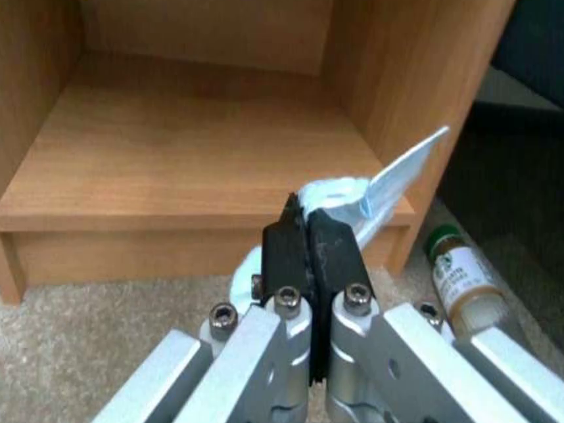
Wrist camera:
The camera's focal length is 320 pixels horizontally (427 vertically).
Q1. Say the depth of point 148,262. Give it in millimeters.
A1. About 280 mm from the camera.

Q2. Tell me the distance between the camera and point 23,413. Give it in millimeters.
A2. Close to 198 mm.

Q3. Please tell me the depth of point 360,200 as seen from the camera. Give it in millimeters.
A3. Its depth is about 132 mm.

